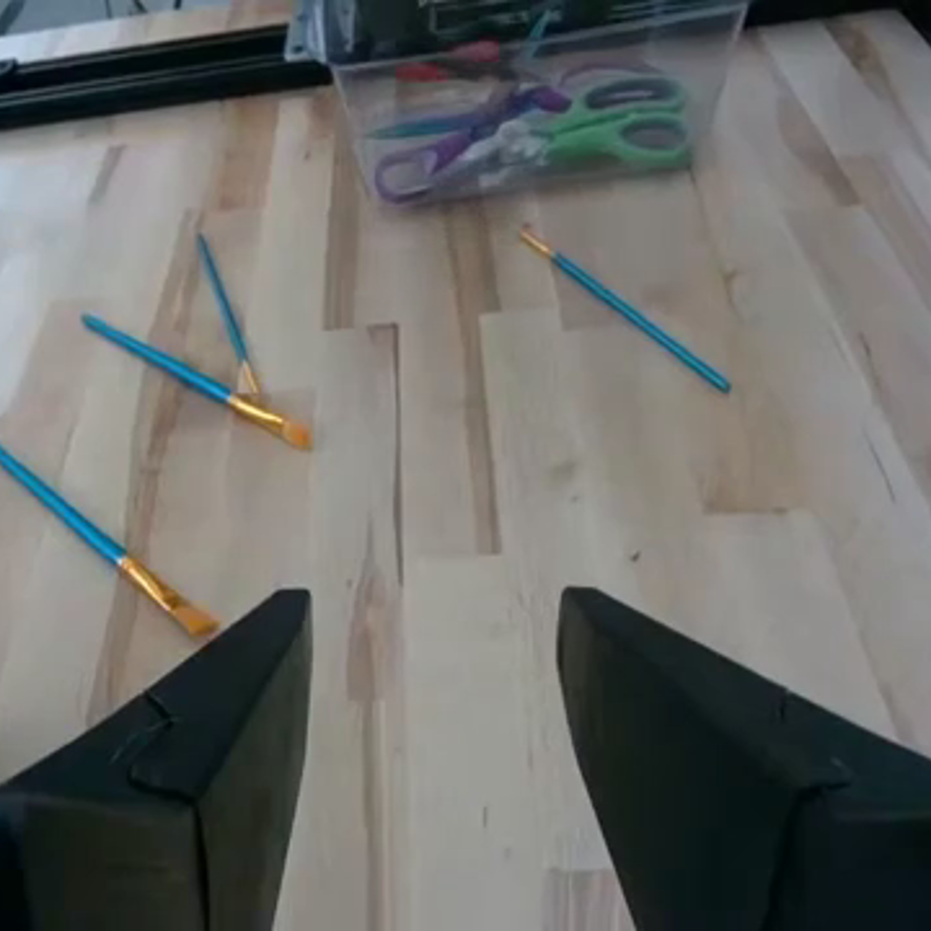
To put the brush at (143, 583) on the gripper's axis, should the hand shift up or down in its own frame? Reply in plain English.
In the gripper's own frame, pointing straight at the brush at (143, 583) requires the gripper to move down.
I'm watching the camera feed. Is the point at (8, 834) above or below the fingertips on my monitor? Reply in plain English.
The point at (8, 834) appears below the fingertips in the photo.
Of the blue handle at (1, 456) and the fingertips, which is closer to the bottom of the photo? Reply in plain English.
The fingertips are closer to the bottom edge than the blue handle at (1, 456).
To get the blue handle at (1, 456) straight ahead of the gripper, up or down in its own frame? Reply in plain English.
In gripper coordinates, pointing straight at the blue handle at (1, 456) requires the gripper to move down.
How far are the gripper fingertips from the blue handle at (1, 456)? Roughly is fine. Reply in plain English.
Measured from the fingertips, the blue handle at (1, 456) is 39 cm away.
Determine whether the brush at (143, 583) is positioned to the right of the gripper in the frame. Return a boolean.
False
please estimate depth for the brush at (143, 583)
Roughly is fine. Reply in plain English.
The brush at (143, 583) lies at roughly 38 cm from the camera.
